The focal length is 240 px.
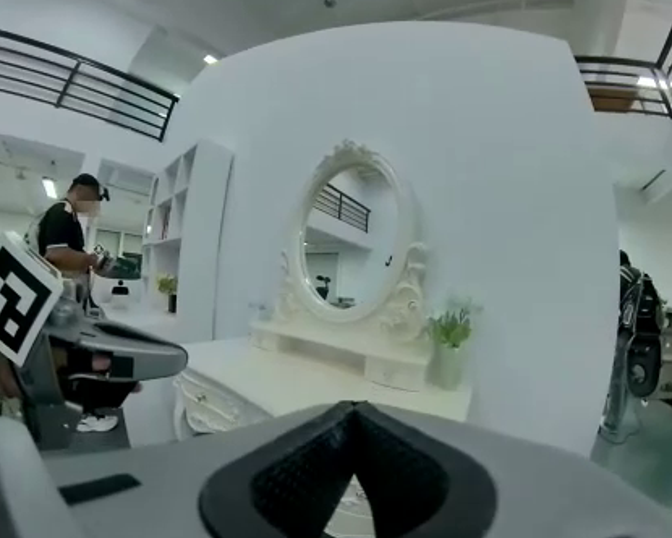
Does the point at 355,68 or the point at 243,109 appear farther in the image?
the point at 243,109

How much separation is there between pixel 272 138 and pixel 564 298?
1.566 meters

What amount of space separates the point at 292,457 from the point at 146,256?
2500mm

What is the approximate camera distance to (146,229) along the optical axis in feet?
6.313

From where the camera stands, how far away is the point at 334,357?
2.717 feet

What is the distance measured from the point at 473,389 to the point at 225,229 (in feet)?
5.182

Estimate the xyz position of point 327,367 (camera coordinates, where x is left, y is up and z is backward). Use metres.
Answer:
(0.030, -0.328, -0.778)

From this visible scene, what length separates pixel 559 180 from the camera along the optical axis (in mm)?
546

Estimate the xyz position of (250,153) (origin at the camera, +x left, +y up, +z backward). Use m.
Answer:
(0.559, 0.748, -1.472)

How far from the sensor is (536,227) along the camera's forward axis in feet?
1.900

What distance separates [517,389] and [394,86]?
1.232 meters

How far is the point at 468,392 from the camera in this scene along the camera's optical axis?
1.860 feet

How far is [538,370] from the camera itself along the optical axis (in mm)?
527

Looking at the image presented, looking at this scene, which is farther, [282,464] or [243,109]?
[243,109]

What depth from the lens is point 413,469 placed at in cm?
6.2

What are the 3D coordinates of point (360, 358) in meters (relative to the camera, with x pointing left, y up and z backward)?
(-0.078, -0.299, -0.773)

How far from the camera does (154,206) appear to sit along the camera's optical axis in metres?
1.845

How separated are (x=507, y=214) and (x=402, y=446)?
78.4 cm

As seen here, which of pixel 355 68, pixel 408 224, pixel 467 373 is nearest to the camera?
pixel 467 373

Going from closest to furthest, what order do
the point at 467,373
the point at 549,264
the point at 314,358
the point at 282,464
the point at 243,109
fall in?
the point at 282,464, the point at 549,264, the point at 467,373, the point at 314,358, the point at 243,109

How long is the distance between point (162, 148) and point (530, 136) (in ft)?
14.121

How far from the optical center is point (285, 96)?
52.91 inches

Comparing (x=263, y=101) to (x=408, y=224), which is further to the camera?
(x=263, y=101)
